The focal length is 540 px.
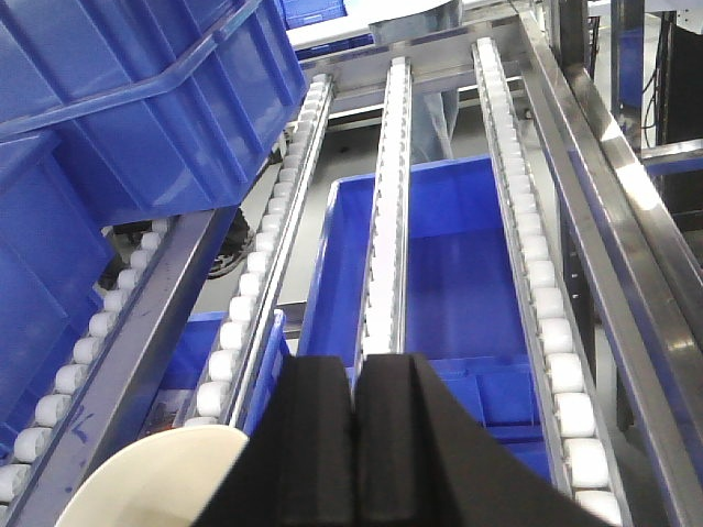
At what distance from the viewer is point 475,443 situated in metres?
0.083

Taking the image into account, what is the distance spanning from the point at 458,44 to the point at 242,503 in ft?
3.038

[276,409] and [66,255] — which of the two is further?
[66,255]

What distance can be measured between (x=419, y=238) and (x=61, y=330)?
0.676 metres

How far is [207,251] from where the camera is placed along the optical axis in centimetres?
65.4

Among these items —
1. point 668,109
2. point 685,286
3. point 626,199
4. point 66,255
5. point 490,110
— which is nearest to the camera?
point 685,286

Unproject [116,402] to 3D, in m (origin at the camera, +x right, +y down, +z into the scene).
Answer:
(-0.201, 0.118, 0.475)

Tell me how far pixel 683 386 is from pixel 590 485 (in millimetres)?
87

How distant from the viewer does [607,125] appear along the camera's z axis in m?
0.632

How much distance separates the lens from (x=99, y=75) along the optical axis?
0.559 m

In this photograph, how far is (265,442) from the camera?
85 mm

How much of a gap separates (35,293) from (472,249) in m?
0.723

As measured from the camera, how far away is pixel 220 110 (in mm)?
631

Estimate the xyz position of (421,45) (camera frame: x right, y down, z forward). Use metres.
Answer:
(0.117, -0.362, 0.899)

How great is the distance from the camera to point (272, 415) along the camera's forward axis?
0.299 feet

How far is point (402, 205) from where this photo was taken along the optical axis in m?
0.642

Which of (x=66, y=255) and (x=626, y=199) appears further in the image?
(x=66, y=255)

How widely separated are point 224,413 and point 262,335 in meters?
0.099

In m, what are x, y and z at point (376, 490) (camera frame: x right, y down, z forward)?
(0.004, 0.032, 0.078)

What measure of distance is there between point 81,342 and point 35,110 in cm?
26.2

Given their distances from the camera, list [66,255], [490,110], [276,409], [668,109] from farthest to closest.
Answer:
[668,109], [490,110], [66,255], [276,409]

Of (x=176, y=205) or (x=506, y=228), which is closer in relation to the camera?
(x=506, y=228)

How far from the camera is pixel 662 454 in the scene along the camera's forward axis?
0.363 meters
